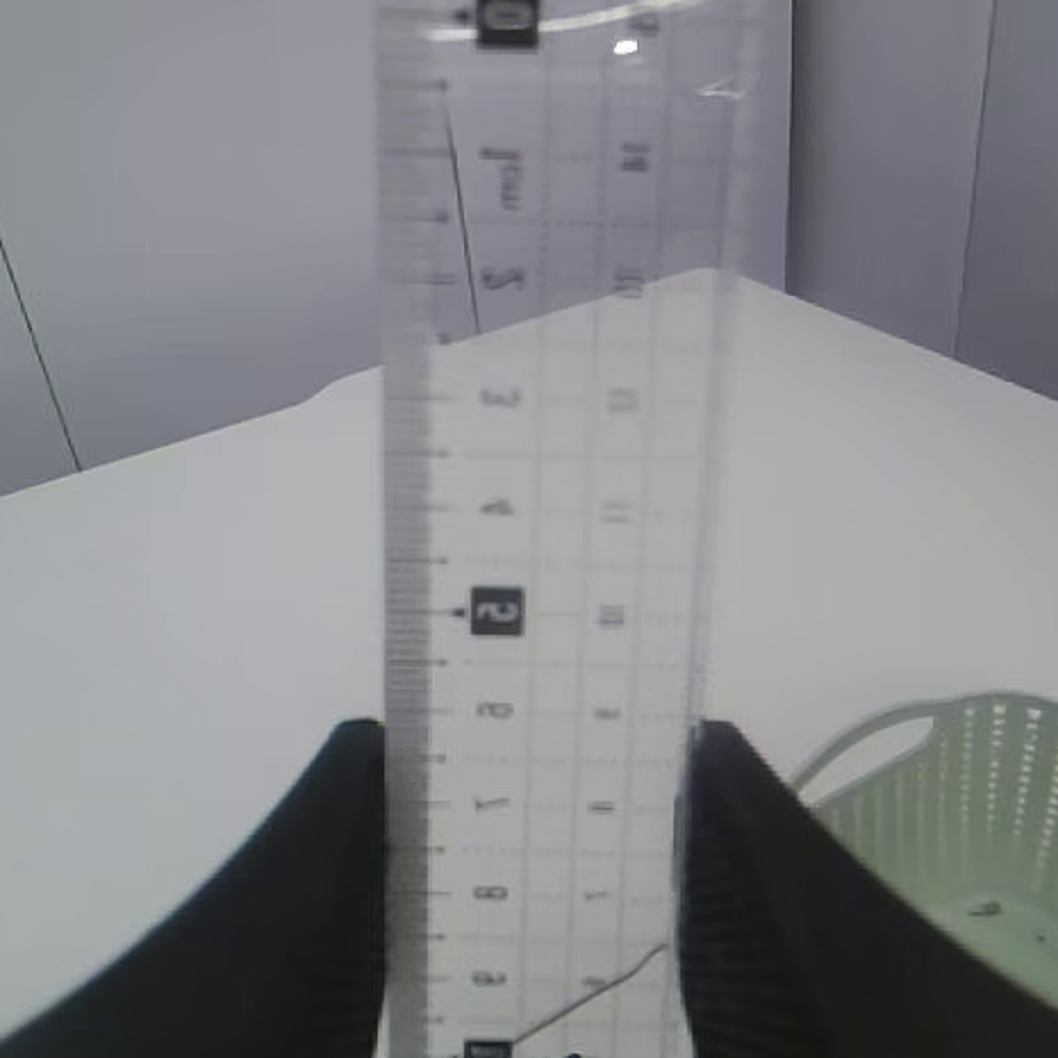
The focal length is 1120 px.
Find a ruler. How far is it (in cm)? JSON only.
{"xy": [567, 169], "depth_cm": 10.1}
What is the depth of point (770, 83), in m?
1.180
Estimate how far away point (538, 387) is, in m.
0.105
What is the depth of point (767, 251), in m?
1.274
